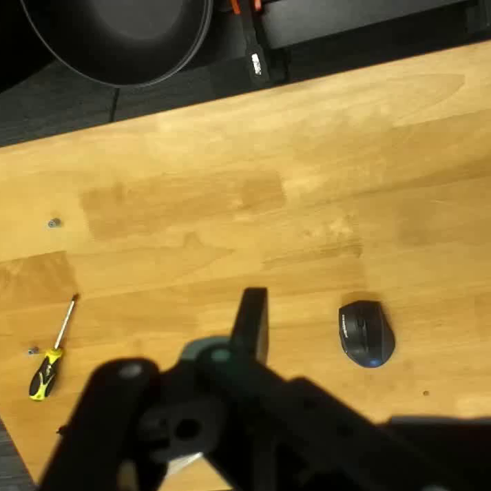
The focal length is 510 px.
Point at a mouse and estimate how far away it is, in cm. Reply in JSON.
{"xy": [366, 333], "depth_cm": 66.0}
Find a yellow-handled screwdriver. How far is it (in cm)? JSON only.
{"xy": [48, 372], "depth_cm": 75.5}
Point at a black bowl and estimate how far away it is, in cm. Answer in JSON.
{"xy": [138, 42], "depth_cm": 68.5}
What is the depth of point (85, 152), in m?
0.639
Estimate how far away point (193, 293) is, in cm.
70.0
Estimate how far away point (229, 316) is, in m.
0.708
